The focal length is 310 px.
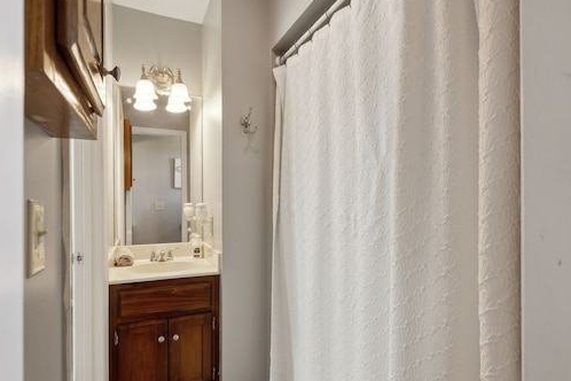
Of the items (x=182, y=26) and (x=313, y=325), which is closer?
(x=313, y=325)

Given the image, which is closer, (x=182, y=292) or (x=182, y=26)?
(x=182, y=292)

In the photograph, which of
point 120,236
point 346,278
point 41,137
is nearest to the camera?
point 41,137

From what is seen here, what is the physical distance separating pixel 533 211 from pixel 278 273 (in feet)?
4.72

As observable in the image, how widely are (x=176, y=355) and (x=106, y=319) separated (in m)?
0.50

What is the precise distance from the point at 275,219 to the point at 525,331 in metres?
1.40

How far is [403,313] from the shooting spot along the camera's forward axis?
0.91 meters

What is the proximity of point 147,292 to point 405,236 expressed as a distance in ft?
4.90

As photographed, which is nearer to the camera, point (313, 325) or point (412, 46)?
point (412, 46)

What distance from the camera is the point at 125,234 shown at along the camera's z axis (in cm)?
229

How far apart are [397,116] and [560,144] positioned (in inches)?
20.1

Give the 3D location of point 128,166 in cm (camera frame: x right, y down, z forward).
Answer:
(-116, -17, 232)

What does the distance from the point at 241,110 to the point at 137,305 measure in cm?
129

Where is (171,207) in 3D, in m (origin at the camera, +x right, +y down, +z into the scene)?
(-0.90, 0.14, 2.44)

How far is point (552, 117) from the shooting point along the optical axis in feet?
1.62

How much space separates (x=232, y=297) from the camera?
1.87 metres

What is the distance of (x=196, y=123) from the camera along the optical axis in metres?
2.46

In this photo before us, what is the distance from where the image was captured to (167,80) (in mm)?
2391

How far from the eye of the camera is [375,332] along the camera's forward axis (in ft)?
3.60

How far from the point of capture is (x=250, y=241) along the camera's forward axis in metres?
1.93

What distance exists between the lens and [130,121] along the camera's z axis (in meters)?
2.34

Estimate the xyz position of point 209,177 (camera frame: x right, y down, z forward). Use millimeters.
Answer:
(-548, -89, 2240)

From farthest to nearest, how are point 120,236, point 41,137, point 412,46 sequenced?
1. point 120,236
2. point 412,46
3. point 41,137
